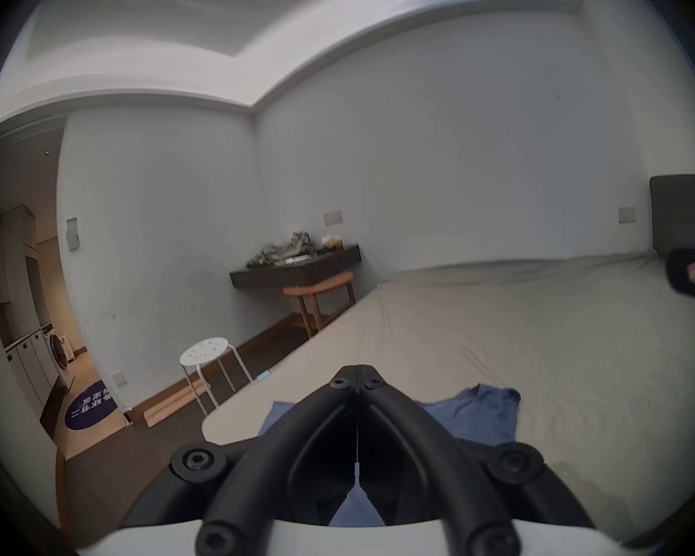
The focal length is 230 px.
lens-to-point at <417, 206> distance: 142cm
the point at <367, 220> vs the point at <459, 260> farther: The point at <367, 220>
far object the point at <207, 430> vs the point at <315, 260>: The point at <315, 260>
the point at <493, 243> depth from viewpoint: 122cm
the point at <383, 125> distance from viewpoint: 134cm
